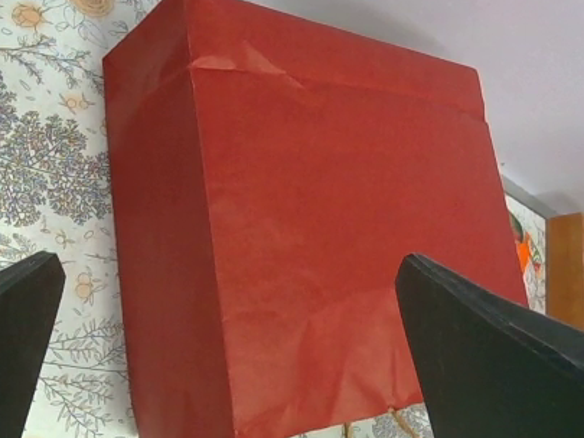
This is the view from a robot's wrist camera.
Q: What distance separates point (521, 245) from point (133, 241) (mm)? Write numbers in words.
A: Four hundred ninety-six millimetres
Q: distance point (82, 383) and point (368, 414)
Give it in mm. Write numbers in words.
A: One hundred seventy-six millimetres
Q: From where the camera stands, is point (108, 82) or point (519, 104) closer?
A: Point (108, 82)
